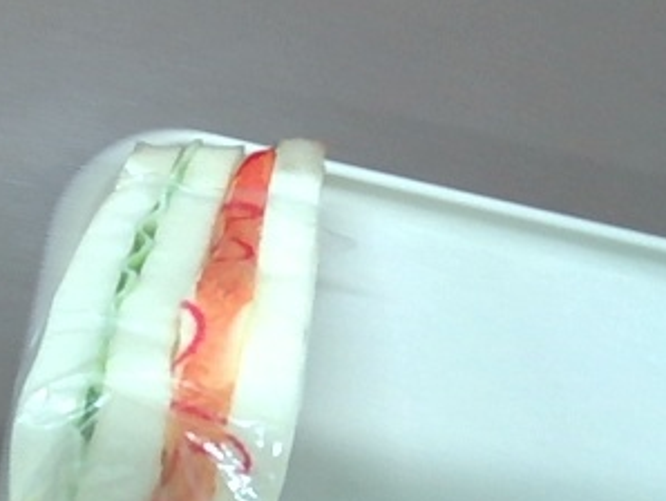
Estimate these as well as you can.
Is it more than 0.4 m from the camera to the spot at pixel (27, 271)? No.
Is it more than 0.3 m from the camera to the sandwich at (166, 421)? No.
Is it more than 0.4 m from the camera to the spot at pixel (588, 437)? No.
